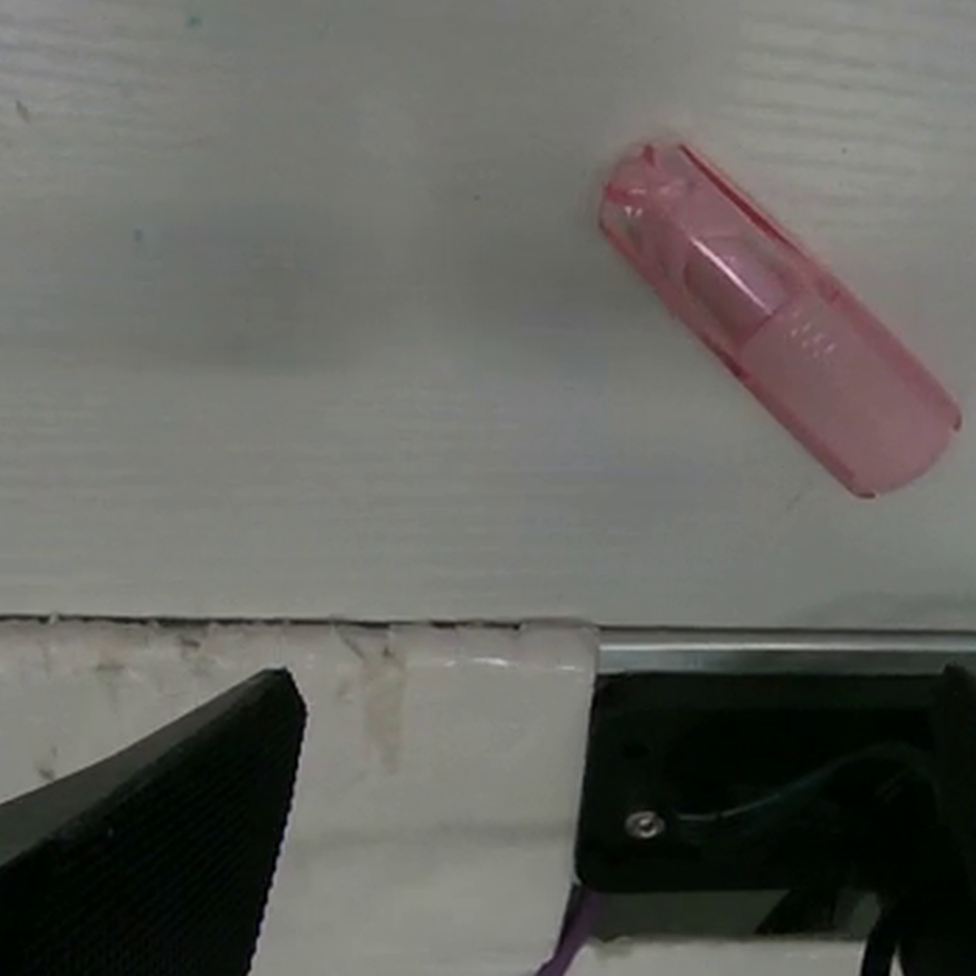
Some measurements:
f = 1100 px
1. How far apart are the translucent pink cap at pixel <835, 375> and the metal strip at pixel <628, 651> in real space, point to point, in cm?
8.6
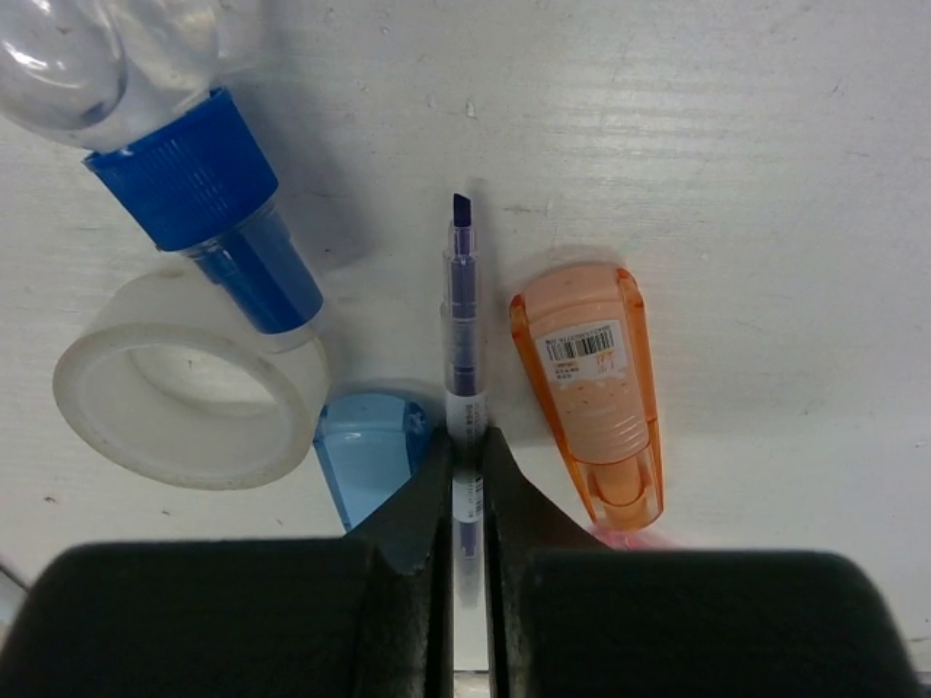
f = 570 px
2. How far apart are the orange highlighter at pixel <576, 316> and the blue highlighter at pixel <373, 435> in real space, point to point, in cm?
5.4
